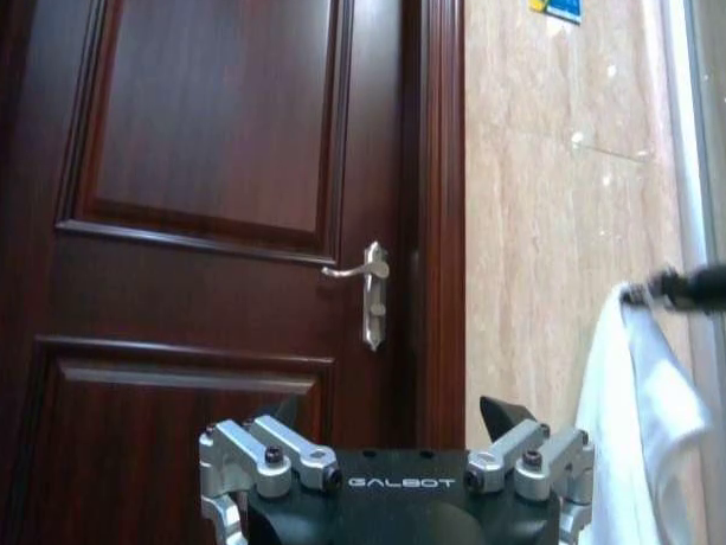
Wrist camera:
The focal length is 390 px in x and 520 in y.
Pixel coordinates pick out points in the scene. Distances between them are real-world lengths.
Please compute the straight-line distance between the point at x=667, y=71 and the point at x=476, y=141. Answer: 50.8 cm
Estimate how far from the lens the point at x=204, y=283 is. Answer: 64.1 cm
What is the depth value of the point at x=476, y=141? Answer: 69.2 cm
